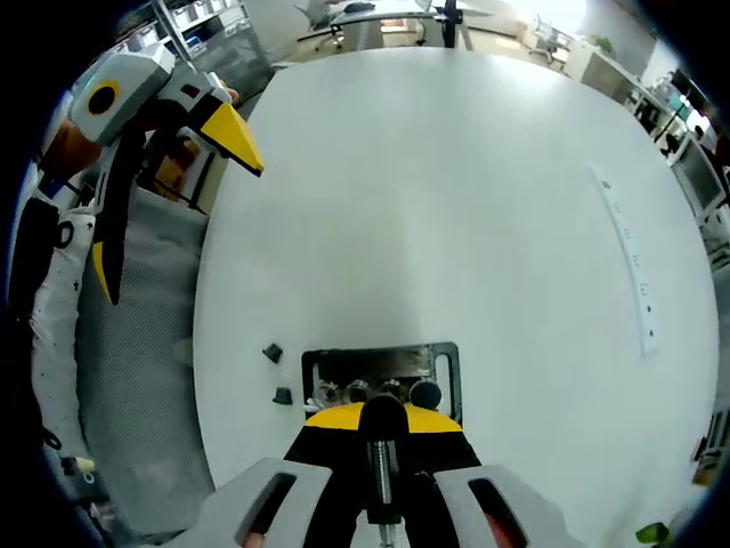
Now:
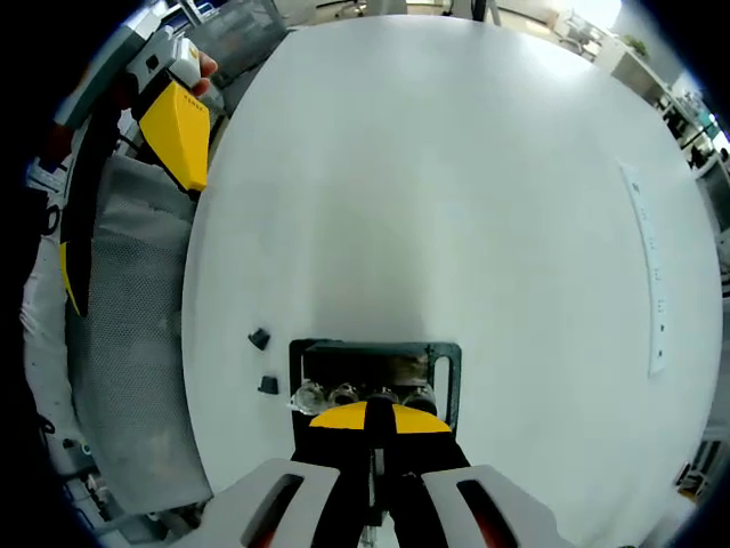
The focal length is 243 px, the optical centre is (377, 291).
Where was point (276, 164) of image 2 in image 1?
[277, 196]
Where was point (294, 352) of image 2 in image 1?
[306, 363]
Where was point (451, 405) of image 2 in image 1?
[454, 398]
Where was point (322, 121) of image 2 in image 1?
[316, 154]
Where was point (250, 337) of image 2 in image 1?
[264, 351]
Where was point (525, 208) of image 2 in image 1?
[501, 217]
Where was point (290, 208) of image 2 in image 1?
[293, 234]
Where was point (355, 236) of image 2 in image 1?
[354, 256]
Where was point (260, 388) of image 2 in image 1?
[275, 399]
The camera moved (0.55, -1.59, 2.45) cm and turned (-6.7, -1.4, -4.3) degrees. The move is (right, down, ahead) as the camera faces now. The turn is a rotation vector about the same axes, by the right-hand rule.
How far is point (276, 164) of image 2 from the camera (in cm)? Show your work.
Same point in image 1: (277, 196)
Lens distortion: too large to triangulate
Depth by eye ≈ 21.9 cm
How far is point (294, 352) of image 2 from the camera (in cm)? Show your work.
Same point in image 1: (306, 363)
Lens distortion: small
With the camera's turn undone = (306, 363) rotated by (6.7, 1.4, 4.3) degrees = (310, 328)
Disparity in y = 328 − 352 = -24 px
Pixels from centre = 328 − 291 = 37 px
Depth = (focal length × move down − pixels from centre × move ahead) / disparity = (243 × (-1.59) − 37 × 2.45) / (-24) = (-386.37 − 90.65) / (-24) = -477.02 / (-24) = 19.9 cm
